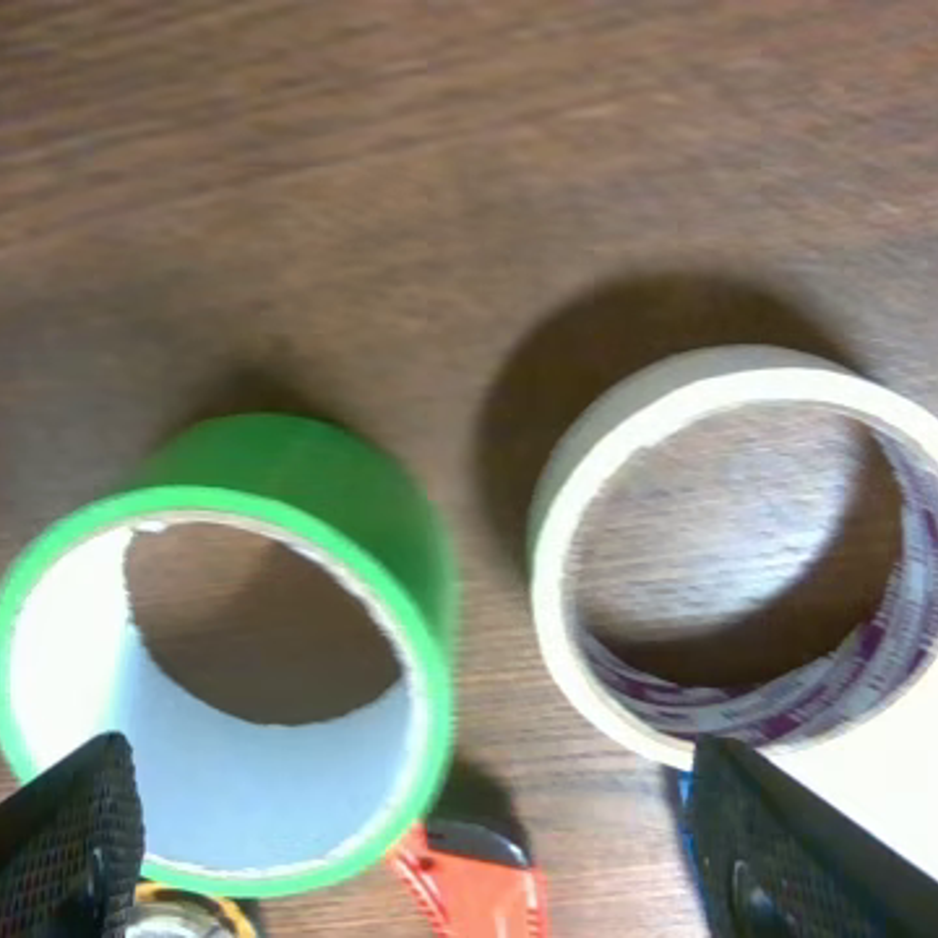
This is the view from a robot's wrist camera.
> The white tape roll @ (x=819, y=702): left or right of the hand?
right
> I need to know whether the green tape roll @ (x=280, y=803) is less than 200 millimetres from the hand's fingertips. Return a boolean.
true
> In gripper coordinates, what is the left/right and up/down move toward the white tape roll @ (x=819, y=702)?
89 millimetres right, then 55 millimetres down
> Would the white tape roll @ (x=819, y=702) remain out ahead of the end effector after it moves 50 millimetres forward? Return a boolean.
true
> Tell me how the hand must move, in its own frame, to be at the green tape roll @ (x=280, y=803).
32 millimetres left, then 76 millimetres down, then 68 millimetres forward
